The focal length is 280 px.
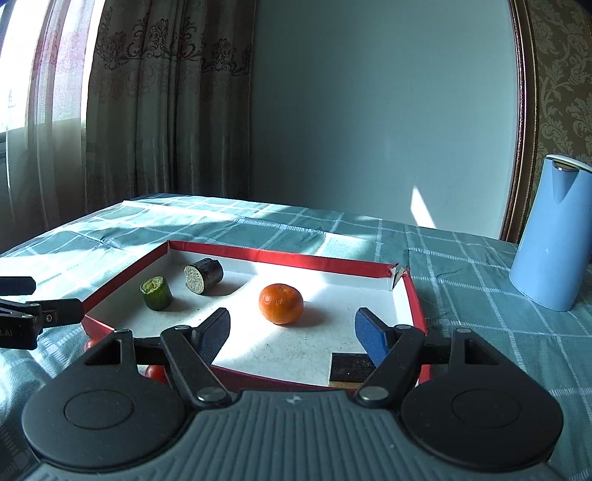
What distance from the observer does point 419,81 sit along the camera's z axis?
0.848 m

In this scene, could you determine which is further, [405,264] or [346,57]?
[346,57]

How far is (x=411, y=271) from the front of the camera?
1.266 feet

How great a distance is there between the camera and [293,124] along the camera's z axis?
1.203 metres

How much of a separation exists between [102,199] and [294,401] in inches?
44.02

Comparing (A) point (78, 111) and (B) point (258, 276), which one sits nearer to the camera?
(B) point (258, 276)

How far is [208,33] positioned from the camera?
94.7 centimetres

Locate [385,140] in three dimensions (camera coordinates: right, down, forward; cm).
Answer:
(36.5, -42.2, 100.3)

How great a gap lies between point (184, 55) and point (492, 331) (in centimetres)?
127.1

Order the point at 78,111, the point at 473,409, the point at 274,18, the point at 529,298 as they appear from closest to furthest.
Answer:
the point at 473,409 < the point at 529,298 < the point at 78,111 < the point at 274,18

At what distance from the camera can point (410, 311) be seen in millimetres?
256

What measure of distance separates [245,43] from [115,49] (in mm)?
684

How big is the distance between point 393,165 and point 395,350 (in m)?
1.069

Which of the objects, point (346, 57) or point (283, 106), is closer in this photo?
point (346, 57)

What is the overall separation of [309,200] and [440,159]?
0.620 metres

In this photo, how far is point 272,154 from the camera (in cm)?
131.3

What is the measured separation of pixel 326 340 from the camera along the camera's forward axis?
0.249 meters

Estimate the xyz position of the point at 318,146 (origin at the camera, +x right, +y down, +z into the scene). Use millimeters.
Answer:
(108, -444, 1173)

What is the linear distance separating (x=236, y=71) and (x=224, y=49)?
0.153 metres

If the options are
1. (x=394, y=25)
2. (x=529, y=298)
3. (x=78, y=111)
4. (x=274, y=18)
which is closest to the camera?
(x=529, y=298)

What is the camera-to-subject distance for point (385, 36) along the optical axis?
846 mm

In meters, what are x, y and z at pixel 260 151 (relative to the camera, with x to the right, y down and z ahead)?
(-0.169, -0.484, 1.340)

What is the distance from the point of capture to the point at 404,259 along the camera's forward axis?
423mm
